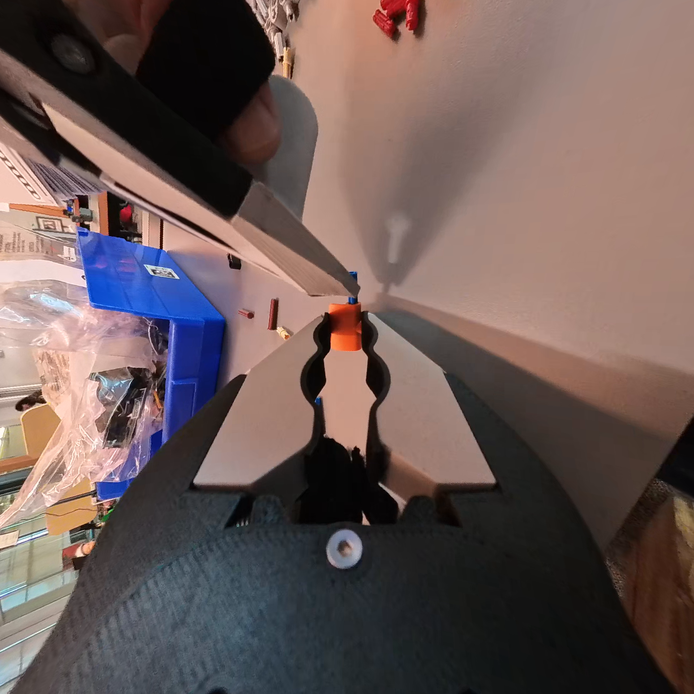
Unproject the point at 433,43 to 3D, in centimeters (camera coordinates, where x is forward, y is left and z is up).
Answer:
(11.9, -3.5, 12.4)

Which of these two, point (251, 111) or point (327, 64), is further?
point (327, 64)

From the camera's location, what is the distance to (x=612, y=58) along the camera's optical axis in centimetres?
8.1

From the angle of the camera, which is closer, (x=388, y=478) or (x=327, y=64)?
(x=388, y=478)

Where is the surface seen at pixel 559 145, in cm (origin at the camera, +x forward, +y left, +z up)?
(9.1, -6.7, 6.3)

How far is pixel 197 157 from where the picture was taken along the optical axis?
7.2 cm

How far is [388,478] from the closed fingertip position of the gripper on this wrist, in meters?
0.094

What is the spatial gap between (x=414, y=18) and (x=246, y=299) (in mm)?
203

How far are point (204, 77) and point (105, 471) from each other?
0.310 metres

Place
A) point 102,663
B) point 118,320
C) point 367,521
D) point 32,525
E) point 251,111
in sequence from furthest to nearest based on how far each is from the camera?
point 32,525 > point 118,320 > point 367,521 > point 251,111 > point 102,663

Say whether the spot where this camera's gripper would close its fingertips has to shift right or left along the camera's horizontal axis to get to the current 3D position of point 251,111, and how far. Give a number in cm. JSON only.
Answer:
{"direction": "left", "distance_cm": 2.7}

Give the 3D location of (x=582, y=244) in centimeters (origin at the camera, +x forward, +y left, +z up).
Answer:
(8.9, -7.2, 3.1)

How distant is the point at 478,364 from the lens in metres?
0.113

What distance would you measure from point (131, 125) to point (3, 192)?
16.96 inches

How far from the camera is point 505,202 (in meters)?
0.103

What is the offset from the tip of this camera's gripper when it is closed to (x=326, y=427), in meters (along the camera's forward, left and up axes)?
(0.033, 0.013, -0.066)

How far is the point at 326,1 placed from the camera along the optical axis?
0.164m

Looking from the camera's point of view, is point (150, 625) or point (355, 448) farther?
point (355, 448)

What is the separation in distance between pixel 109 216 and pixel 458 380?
87.82 inches

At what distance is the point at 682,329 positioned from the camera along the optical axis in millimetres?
75

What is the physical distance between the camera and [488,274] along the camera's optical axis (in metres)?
0.109

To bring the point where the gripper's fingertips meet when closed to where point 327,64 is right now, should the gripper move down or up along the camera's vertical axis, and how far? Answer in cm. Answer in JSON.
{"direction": "up", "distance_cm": 14.5}

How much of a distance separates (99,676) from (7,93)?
11.2 cm

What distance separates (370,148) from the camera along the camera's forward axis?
5.79 inches

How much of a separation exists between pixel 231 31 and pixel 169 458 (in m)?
0.105

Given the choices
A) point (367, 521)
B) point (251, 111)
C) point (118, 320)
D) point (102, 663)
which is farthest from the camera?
point (118, 320)

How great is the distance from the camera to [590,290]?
88 millimetres
